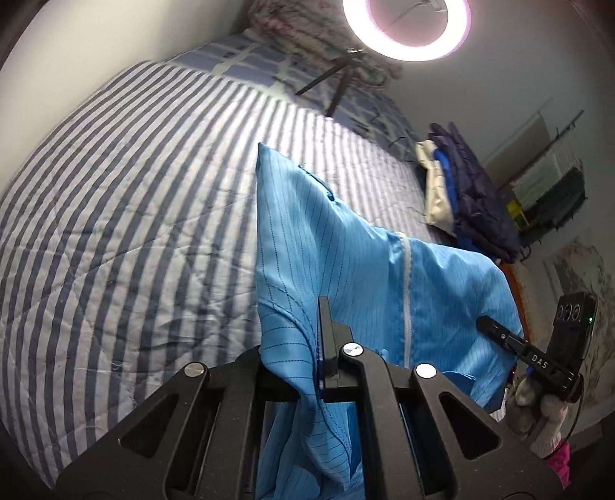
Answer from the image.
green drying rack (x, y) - green drying rack not visible
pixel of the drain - not in this picture
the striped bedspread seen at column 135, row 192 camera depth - 189 mm
